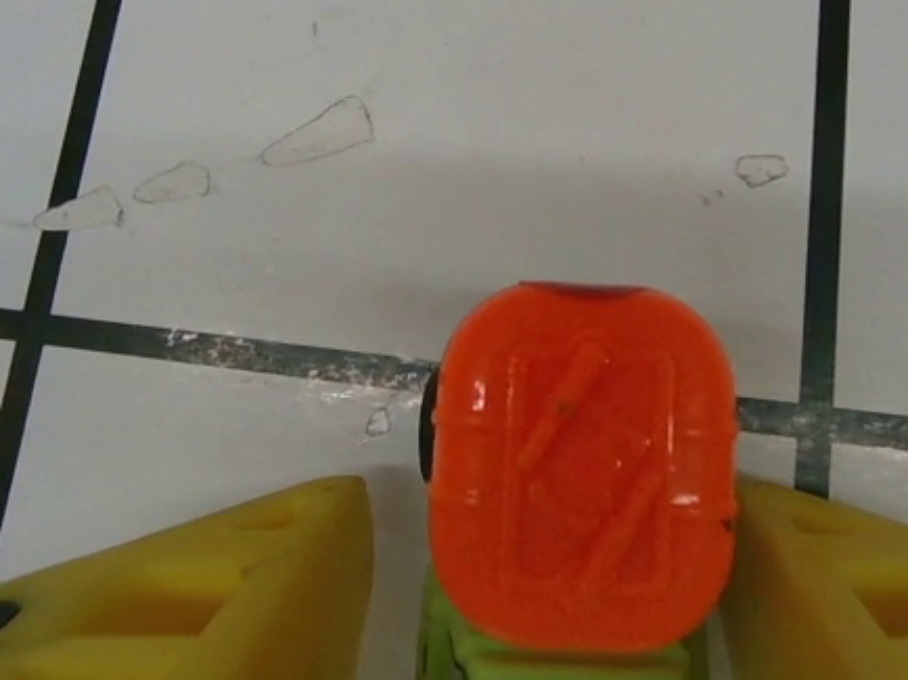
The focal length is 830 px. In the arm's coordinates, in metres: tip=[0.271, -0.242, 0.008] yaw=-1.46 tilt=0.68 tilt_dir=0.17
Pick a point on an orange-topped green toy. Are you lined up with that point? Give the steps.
Orange-topped green toy: pixel (582, 465)
Spot straight below the gripper: (544, 519)
Error right in the picture ≈ 0.004 m
Error up in the picture ≈ 0.009 m
Picture right, in the arm's axes = (cos(yaw), sin(yaw)) = (cos(-1.46), sin(-1.46)) = (0.111, -0.994)
Picture up, in the arm's axes = (-sin(yaw), cos(yaw)) = (0.994, 0.111)
Move = error right · picture right + error up · picture up = 0.004 · (0.111, -0.994) + 0.009 · (0.994, 0.111) = (0.009, -0.003) m
New position = tip + move = (0.271, -0.242) + (0.009, -0.003) = (0.280, -0.245) m
Length of the move = √(0.009² + (-0.003)²) = 0.009 m
Lined up (within 0.02 m)? 0.009 < 0.02, so yes
